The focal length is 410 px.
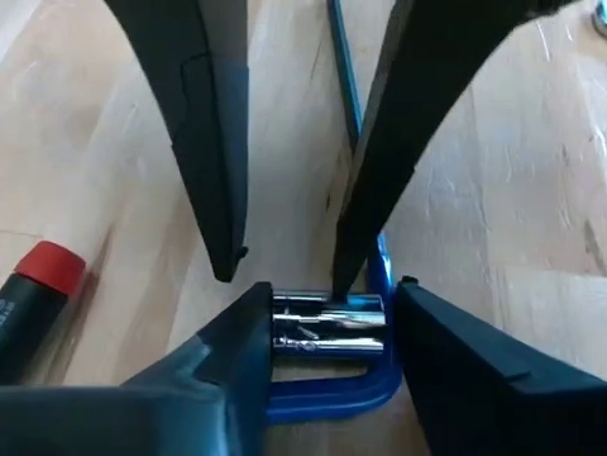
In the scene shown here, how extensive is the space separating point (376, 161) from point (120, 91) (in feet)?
0.314

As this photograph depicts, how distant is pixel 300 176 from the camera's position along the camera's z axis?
12.3cm

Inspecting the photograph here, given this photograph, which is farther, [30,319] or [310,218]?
[310,218]

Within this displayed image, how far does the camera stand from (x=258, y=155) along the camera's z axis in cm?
12.5

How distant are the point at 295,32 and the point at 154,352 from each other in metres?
0.119

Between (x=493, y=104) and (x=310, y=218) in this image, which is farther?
(x=493, y=104)

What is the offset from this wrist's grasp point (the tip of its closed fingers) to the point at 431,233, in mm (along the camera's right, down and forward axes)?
(28, -17, 9)

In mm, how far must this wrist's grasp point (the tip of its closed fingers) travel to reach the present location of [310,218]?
24

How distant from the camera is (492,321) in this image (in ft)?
0.354

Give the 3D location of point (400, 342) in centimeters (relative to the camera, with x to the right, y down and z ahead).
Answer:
(2.3, 2.7, 9.8)

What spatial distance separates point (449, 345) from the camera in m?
0.073

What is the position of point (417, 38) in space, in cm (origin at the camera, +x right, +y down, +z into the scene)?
(1.9, -3.2, 6.9)

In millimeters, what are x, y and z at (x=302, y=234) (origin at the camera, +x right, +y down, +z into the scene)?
(0, 2, 115)

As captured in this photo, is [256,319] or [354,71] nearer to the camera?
[256,319]

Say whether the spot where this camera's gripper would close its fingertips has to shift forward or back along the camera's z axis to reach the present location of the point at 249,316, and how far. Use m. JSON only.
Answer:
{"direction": "back", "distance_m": 0.027}

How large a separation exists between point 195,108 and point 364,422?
79 millimetres

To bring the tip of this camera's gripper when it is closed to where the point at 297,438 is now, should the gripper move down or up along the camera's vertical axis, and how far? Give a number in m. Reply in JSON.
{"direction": "down", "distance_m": 0.029}

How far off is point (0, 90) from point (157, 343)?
10.0cm

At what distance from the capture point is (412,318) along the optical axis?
0.089 m

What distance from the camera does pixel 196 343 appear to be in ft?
0.231

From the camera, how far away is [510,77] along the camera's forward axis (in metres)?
0.149

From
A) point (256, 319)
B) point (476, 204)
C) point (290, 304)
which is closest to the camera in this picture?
point (256, 319)

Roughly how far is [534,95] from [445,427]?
12.2 cm

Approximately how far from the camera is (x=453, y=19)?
6.7cm

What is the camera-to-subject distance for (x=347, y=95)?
13.8cm

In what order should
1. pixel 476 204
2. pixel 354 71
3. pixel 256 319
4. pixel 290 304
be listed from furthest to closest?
pixel 354 71, pixel 476 204, pixel 290 304, pixel 256 319

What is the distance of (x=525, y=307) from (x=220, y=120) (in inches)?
3.63
